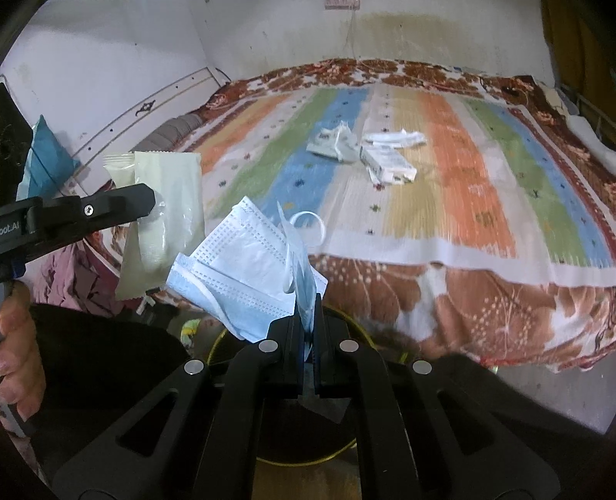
Input: Tell me if pixel 208,73 is farther away than the light blue face mask at 246,269.
Output: Yes.
Input: depth from camera for pixel 411,166
Reply in plain English.
Output: Close to 0.377 m.
Input: How far is pixel 324,372 to pixel 208,73? Reply in plain English.
Output: Best guess: 1.757 m.
Input: Guess how far pixel 228,291 is from the lens. Reply in plain English.
Output: Approximately 0.123 m.
Input: What's the depth of pixel 303,45 in this frame? Reply in plain English.
Output: Roughly 0.994 m.
Input: Estimate how far from the lens pixel 252,163 is. Reply in plain English.
Output: 0.530 m.
Input: distance the light blue face mask at 246,269 and pixel 114,236
Reply in plain English.
Output: About 0.658 m.
Input: is pixel 324,372 more distant from the lens than pixel 114,236
Output: No.
